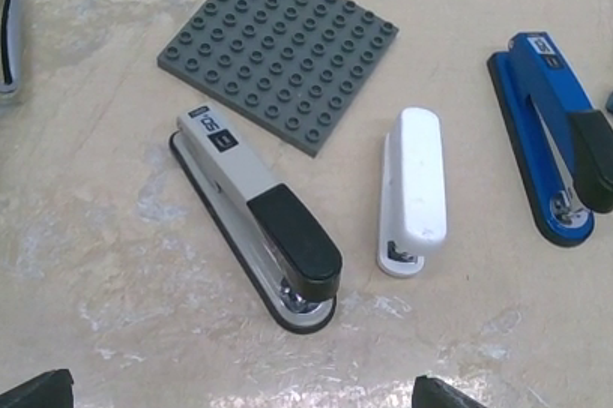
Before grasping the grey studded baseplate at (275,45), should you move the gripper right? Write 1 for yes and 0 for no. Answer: 1
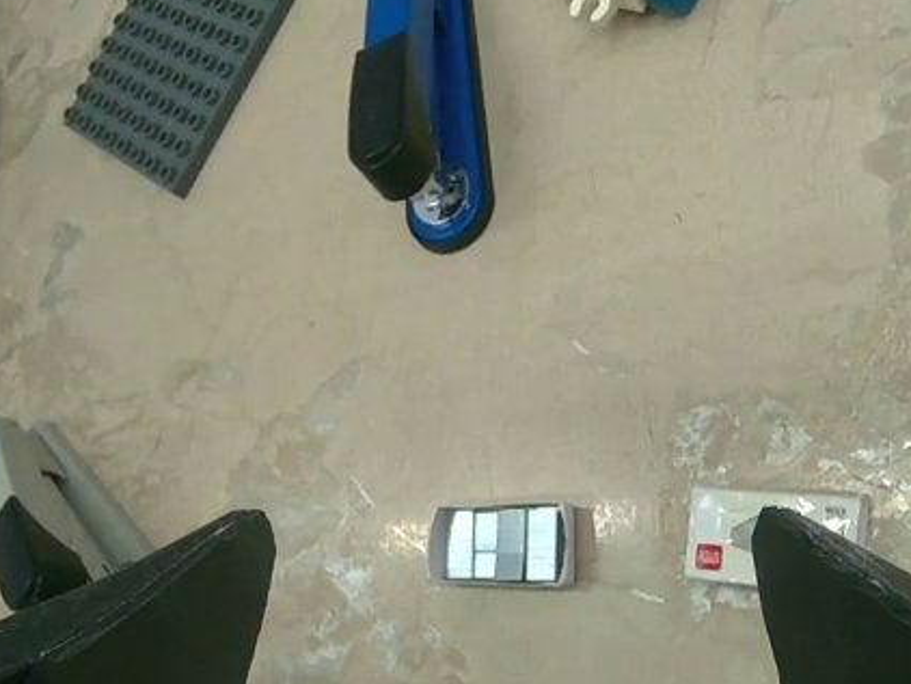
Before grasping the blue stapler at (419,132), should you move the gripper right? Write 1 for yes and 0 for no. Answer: 0
